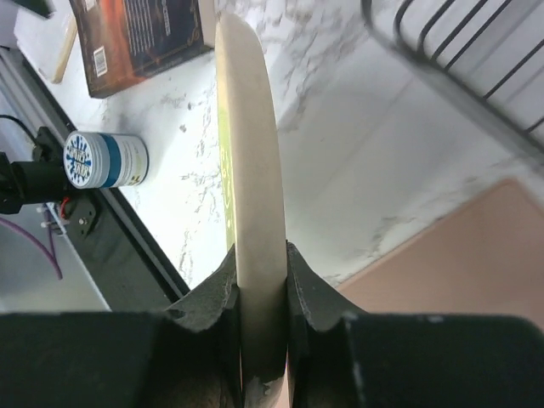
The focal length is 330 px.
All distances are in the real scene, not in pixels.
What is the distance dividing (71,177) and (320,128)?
0.289 metres

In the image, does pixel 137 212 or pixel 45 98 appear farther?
pixel 45 98

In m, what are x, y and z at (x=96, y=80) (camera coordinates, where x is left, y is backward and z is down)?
(0.220, -0.417, -0.157)

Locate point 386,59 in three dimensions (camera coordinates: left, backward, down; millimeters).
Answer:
(-86, -246, -108)

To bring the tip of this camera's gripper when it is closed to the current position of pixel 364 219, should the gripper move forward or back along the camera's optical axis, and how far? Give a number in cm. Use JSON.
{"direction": "forward", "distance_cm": 12.0}

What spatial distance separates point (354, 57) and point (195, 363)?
26.3 centimetres

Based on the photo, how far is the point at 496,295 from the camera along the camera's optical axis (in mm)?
218

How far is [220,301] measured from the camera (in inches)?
3.33

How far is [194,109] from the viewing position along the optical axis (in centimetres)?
35.8

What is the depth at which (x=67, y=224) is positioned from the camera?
0.526m

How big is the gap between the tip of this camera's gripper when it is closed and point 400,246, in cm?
14.6

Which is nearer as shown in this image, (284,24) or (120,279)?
(284,24)

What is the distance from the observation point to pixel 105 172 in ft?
1.199

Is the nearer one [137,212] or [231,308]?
[231,308]

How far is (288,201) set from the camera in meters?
0.305

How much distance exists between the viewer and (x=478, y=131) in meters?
0.219

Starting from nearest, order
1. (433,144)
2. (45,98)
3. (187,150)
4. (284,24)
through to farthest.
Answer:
(433,144) < (284,24) < (187,150) < (45,98)

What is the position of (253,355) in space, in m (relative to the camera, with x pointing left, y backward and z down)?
(0.005, -0.097, 0.044)

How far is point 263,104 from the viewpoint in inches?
3.96

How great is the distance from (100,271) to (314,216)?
362 mm

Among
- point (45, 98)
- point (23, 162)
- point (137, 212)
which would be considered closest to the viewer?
point (137, 212)

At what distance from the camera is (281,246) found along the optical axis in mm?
99

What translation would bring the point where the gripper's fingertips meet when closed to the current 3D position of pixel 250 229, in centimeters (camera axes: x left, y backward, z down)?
(0.4, 5.3, -1.4)

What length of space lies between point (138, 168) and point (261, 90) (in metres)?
0.335

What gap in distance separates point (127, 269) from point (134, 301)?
4.5cm

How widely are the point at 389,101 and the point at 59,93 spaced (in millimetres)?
501

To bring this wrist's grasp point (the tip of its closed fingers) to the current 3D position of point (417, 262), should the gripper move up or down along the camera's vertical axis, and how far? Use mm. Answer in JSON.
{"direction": "down", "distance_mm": 22}
